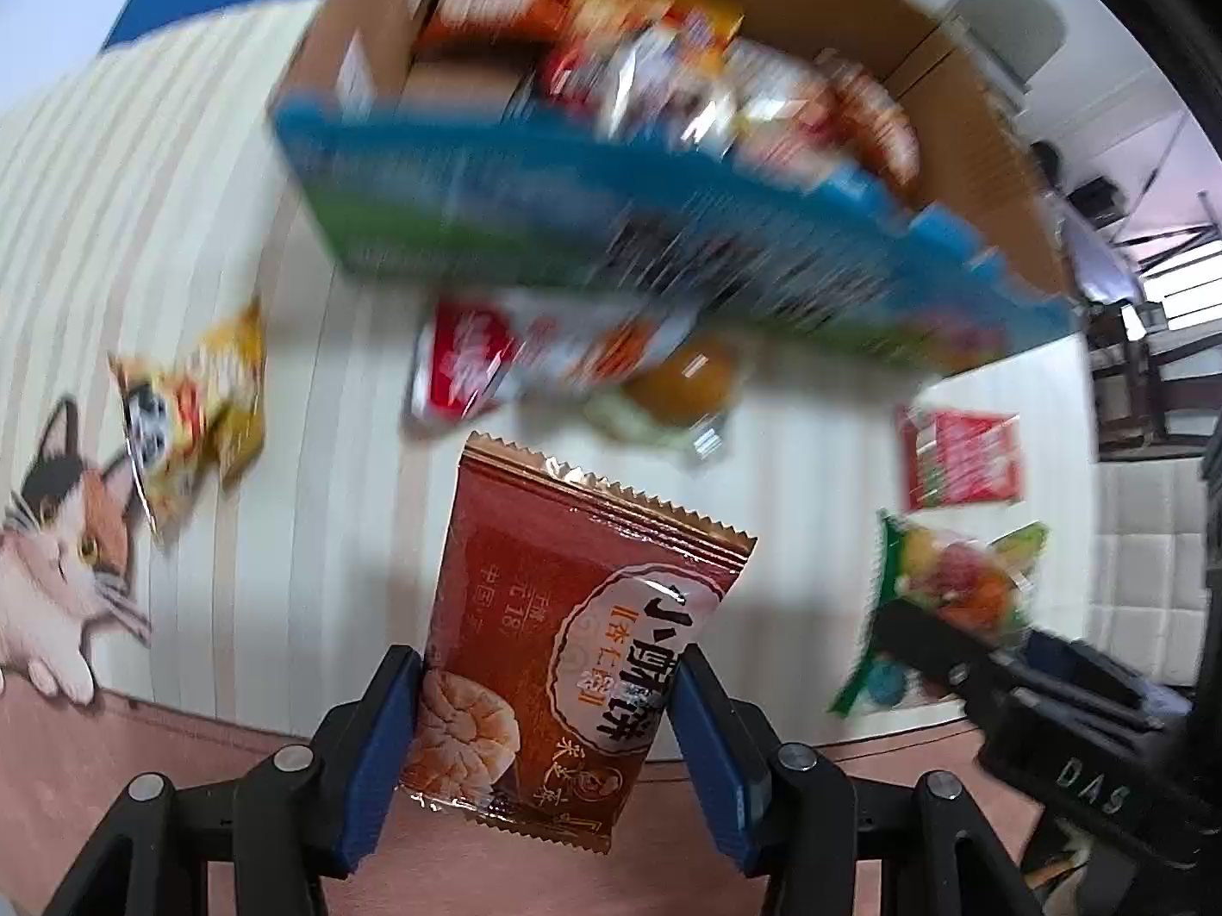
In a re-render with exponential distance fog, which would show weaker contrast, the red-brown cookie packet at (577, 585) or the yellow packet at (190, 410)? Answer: the yellow packet
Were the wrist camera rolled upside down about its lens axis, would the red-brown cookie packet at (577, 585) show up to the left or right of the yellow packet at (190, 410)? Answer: left
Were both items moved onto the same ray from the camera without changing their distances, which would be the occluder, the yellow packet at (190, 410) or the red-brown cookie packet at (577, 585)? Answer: the red-brown cookie packet
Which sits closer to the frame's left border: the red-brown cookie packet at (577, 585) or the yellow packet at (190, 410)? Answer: the yellow packet
